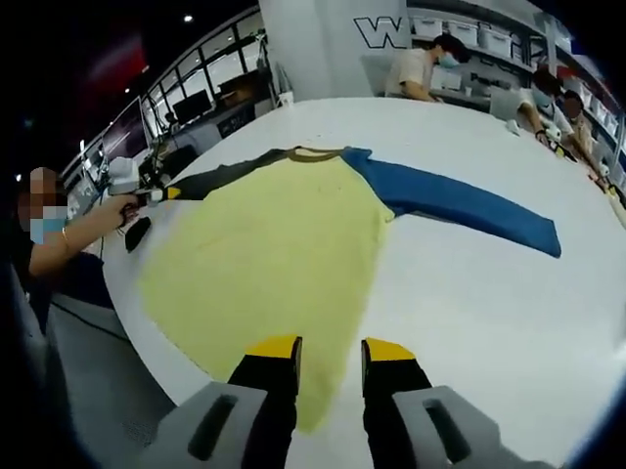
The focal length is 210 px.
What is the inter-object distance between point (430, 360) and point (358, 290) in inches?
3.87

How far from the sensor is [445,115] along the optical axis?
1.802ft

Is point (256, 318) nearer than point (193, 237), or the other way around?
point (256, 318)

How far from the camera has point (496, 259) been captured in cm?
18.7

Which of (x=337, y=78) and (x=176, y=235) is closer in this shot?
(x=176, y=235)

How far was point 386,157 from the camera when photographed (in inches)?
14.28

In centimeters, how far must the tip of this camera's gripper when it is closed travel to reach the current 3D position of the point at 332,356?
5.4

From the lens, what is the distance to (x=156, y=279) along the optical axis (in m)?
0.26

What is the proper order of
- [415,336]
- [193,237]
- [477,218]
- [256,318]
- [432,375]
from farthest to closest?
[193,237] → [477,218] → [256,318] → [415,336] → [432,375]

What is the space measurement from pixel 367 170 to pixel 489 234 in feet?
0.70

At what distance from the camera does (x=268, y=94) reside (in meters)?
2.02

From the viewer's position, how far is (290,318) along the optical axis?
0.19 metres

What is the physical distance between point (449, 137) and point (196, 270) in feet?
2.04

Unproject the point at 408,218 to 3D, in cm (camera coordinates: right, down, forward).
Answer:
(10.9, -3.6, 25.3)

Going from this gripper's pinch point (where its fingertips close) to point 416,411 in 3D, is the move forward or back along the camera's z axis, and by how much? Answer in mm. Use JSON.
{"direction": "back", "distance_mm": 83}

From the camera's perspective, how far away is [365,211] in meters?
0.27

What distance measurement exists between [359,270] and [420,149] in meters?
0.33

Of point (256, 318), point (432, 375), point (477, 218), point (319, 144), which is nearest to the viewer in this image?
point (432, 375)

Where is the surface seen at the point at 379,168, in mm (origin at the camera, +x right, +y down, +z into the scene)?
(93, -131, 326)

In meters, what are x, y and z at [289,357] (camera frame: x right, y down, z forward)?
(-0.015, 0.049, 0.080)

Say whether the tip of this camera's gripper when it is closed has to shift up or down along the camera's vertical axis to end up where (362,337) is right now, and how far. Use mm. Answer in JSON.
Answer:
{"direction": "down", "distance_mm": 27}

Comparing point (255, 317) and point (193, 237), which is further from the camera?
point (193, 237)

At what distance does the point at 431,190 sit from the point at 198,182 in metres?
0.53

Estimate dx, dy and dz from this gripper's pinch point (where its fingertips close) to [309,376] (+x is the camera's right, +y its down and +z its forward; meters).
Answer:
(-0.024, 0.058, 0.025)

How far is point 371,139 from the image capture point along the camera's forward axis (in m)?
0.43

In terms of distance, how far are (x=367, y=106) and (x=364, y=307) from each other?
31.77 inches

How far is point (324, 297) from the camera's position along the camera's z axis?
0.657ft
